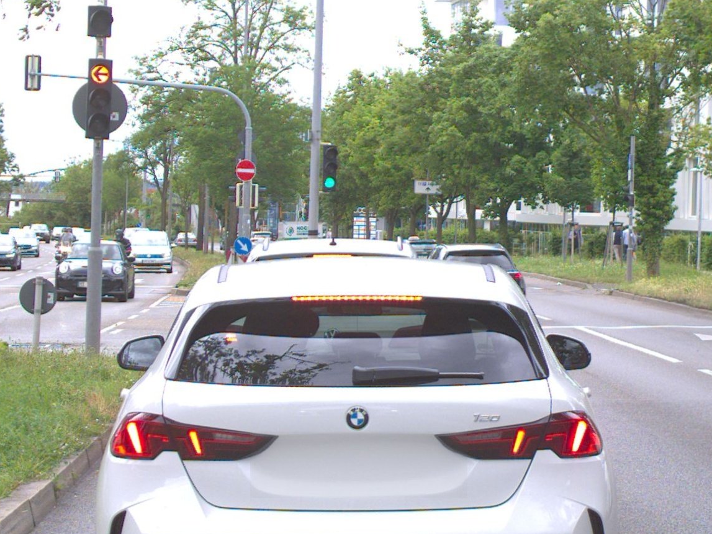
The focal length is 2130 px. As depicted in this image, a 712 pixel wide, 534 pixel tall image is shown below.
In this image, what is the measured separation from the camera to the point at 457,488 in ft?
22.4

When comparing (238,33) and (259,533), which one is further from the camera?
(238,33)

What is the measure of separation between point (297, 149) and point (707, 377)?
44337 mm

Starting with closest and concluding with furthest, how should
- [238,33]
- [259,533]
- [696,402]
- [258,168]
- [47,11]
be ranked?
[259,533] → [47,11] → [696,402] → [258,168] → [238,33]

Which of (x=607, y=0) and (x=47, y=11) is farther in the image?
(x=607, y=0)

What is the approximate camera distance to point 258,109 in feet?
215

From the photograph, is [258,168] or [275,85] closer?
[258,168]

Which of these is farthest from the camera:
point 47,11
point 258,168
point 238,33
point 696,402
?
point 238,33

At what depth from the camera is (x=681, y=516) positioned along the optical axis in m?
12.1

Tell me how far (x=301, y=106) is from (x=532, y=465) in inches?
2391

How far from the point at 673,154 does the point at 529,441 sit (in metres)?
59.4

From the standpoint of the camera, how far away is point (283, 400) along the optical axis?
22.4ft

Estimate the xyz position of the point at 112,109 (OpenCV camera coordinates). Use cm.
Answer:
(-259, -166, 2271)

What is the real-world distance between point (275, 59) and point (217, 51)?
13.8 metres

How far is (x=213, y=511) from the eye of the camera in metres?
6.84

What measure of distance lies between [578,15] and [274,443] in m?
57.7

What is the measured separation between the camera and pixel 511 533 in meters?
6.77

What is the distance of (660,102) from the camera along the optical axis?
2708 inches

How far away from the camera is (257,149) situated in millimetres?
65128

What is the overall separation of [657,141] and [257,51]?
17.7 m

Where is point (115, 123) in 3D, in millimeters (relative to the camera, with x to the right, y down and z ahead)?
(-2577, -1529, 22821)

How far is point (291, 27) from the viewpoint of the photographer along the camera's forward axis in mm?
77340

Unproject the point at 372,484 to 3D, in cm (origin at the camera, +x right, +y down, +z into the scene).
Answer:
(5, 69, 678)
